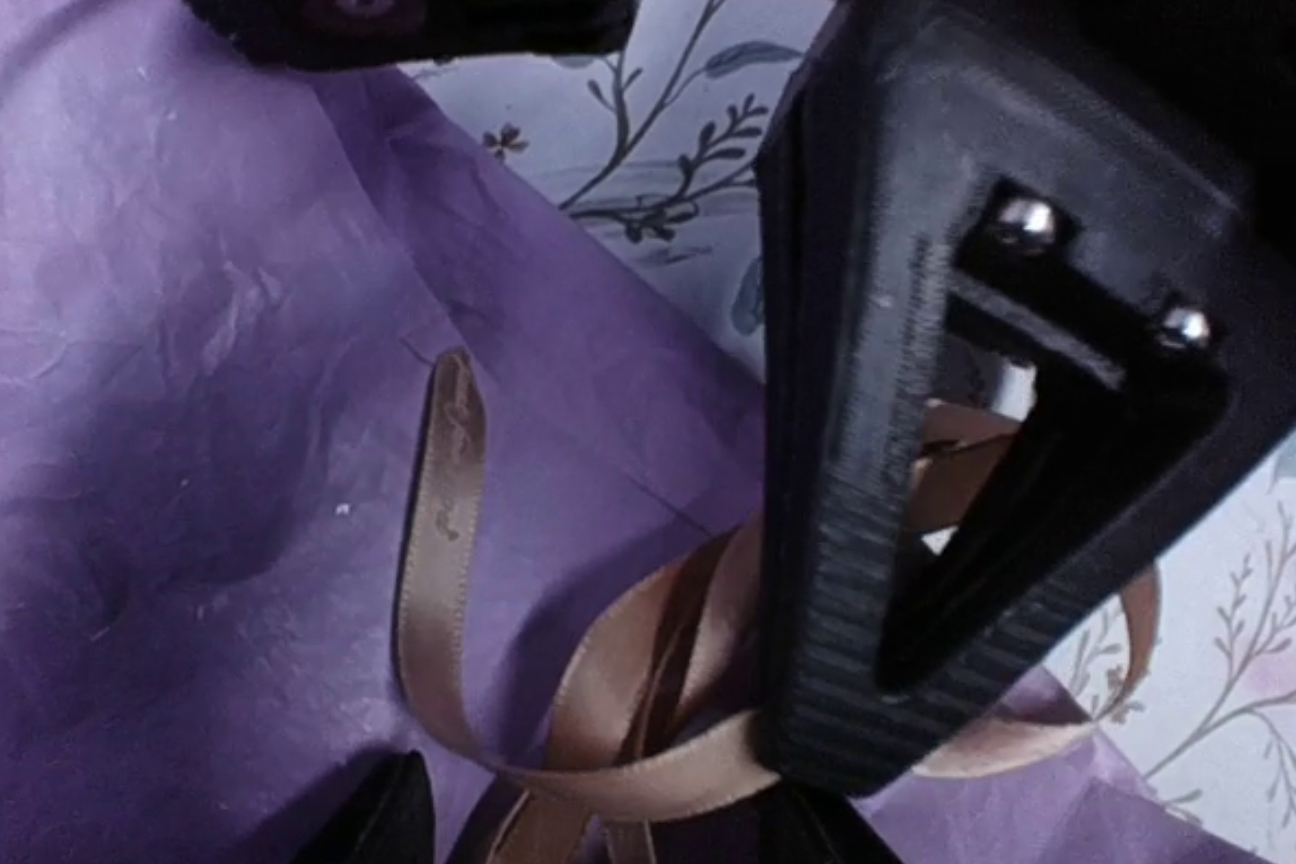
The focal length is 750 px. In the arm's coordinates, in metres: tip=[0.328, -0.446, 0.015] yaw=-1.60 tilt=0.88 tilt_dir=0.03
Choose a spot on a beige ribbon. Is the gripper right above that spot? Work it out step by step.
Beige ribbon: pixel (646, 670)
Going straight down, the gripper lands at: (596, 791)
Offset right in the image: about 0.008 m
Offset up in the image: about 0.017 m
Image right, in the arm's axes = (cos(yaw), sin(yaw)) = (cos(-1.60), sin(-1.60)) = (-0.029, -1.000)
Image up, in the arm's axes = (-sin(yaw), cos(yaw)) = (1.000, -0.029)
Move = offset right * image right + offset up * image up = 0.008 * (-0.029, -1.000) + 0.017 * (1.000, -0.029) = (0.017, -0.008) m
Goal = tip + move = (0.328, -0.446) + (0.017, -0.008) = (0.345, -0.454) m
Length of the move = sqrt(0.017^2 + (-0.008)^2) = 0.019 m
Lined up (within 0.02 m)? 0.019 < 0.02, so yes
